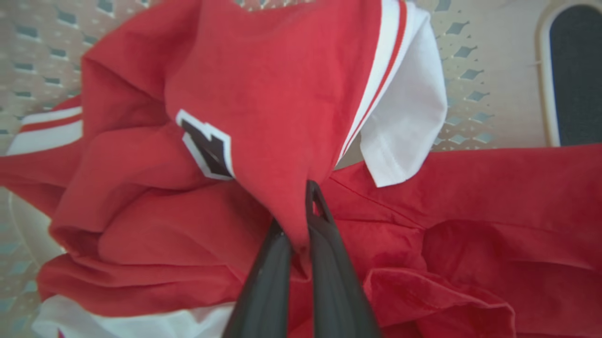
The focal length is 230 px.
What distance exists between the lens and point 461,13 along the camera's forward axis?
109 millimetres

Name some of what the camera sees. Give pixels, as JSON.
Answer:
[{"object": "white sleeve panel", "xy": [404, 117]}]

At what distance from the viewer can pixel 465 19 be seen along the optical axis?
4.32 inches
